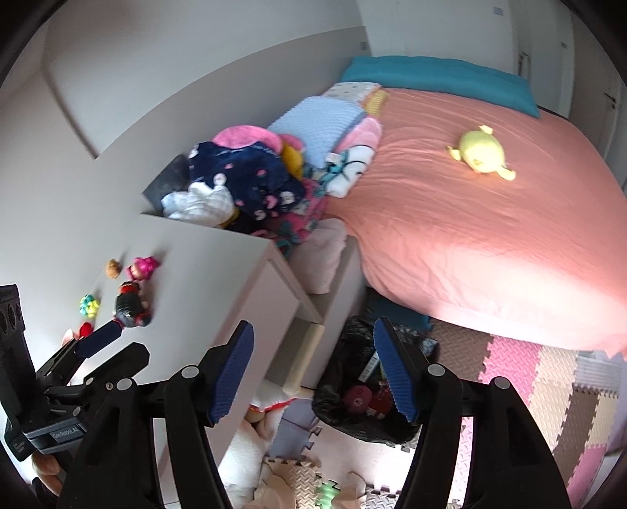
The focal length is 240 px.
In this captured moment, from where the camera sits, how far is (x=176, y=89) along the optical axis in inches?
19.95

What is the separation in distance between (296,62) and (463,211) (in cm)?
106.9

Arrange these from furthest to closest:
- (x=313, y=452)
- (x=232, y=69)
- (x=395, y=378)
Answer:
1. (x=313, y=452)
2. (x=232, y=69)
3. (x=395, y=378)

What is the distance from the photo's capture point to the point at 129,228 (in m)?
0.52

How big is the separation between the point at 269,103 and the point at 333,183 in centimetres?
54.8

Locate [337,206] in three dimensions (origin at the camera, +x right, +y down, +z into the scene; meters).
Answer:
(0.076, -0.174, 0.715)

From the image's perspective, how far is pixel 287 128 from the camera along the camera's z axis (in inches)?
29.57

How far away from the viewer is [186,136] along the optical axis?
60.6cm

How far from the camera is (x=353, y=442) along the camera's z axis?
720 millimetres

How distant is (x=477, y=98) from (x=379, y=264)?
1.38 meters

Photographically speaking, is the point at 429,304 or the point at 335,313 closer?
the point at 335,313

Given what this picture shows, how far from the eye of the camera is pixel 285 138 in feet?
2.08

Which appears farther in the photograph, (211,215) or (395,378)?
(211,215)

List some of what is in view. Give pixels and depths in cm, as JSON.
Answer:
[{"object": "white plush", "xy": [250, 442], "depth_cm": 66.7}]

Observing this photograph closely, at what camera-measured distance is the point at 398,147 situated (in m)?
0.82

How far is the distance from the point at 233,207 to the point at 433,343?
2.256ft

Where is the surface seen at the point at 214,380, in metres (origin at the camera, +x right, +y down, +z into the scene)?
(-0.034, 0.041, 0.071)

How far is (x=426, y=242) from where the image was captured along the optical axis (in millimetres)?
612
